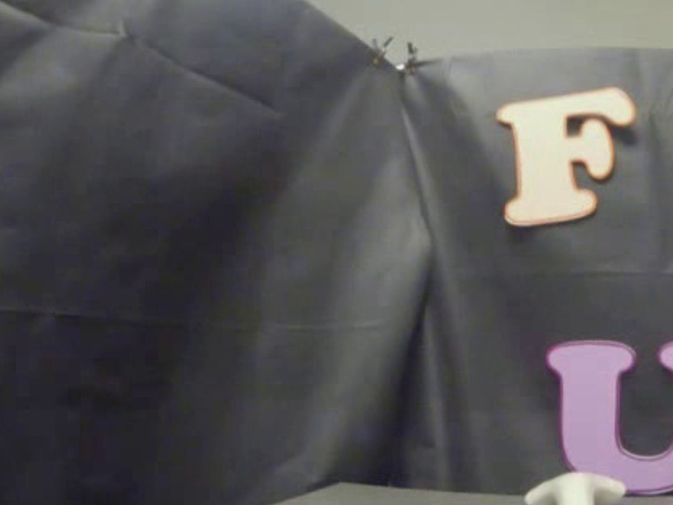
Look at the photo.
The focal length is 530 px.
Quick one: depth of pixel (288, 318), in centimeters? Leave out the unit. -> 75.3
Pixel (394, 141) is how far from the camera, in centimeters? Leave out the unit. -> 104.4
I'd like the distance from the camera to pixel (223, 125). [centimeters] Leave out the unit. -> 72.4
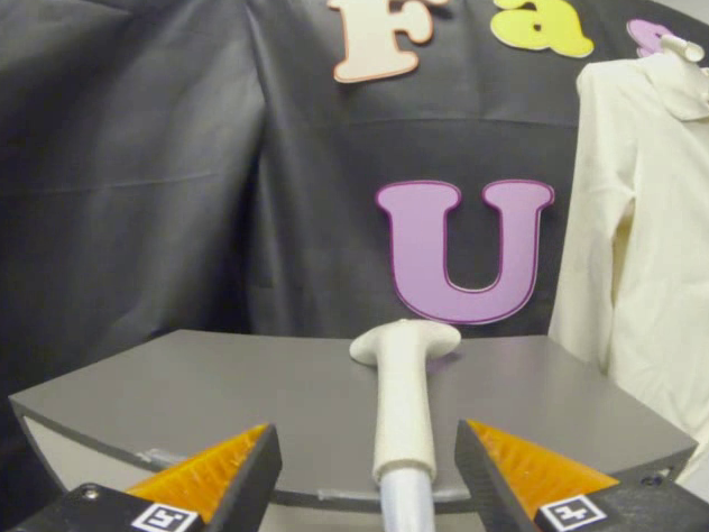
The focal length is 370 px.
Quick one: depth of pixel (147, 448), in centimeters? Leave out the unit. -> 17.6
Pixel (342, 101) is how far from the camera, in centimeters? Leave out the unit. -> 63.9
I'd like the distance from the camera to pixel (572, 152). [centimeters] Leave out the unit. -> 55.8
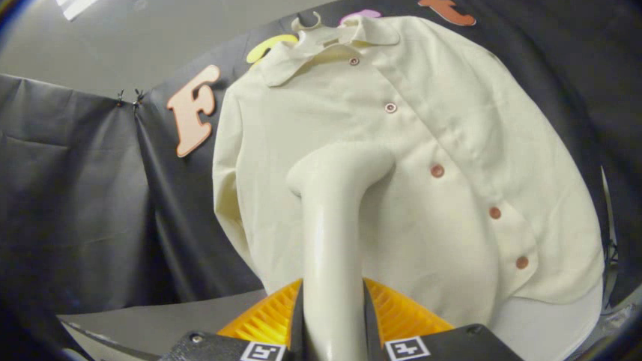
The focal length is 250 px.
Quick one: depth of pixel (353, 61), in centimeters? Leave out the unit. -> 29.4
Pixel (437, 148) is how far from the camera, in centimeters? Leave out the unit. -> 23.3
I'd like the distance from the camera to pixel (171, 208). [centimeters] Leave out the unit. -> 69.8
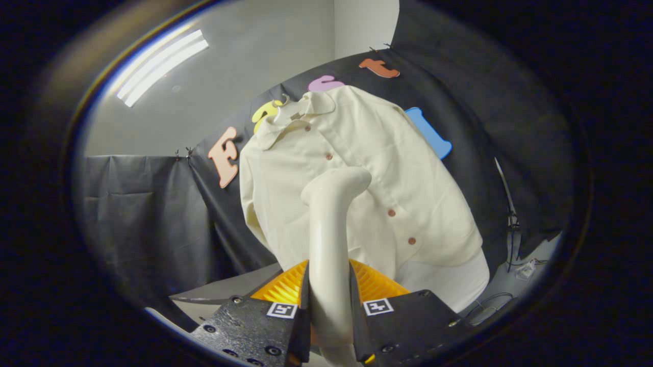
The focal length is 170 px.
Quick one: depth of pixel (452, 233), in centimeters? Leave out the unit. -> 24.2
Pixel (395, 203) is how far from the camera, in centimeters? Leave out the unit. -> 29.0
I'd like the distance from the camera to pixel (305, 283). [centimeters] Leave out the unit. -> 9.6
